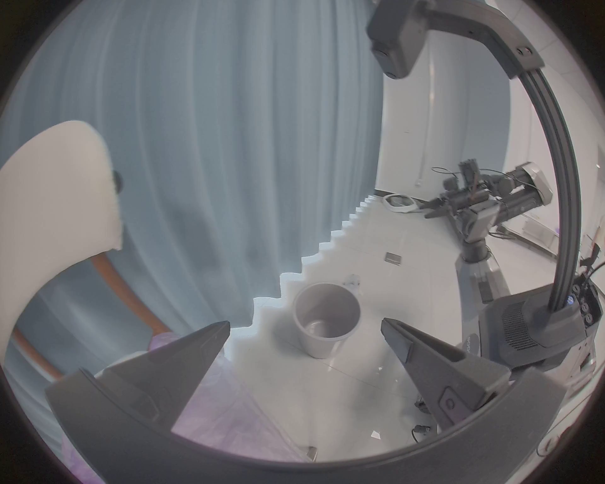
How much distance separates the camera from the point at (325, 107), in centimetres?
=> 67.8 cm
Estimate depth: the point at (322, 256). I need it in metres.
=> 1.169 m
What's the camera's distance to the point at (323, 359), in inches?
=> 23.6 in
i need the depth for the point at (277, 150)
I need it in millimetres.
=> 592 mm
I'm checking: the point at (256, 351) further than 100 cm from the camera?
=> nope
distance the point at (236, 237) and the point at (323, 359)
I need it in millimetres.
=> 609 mm
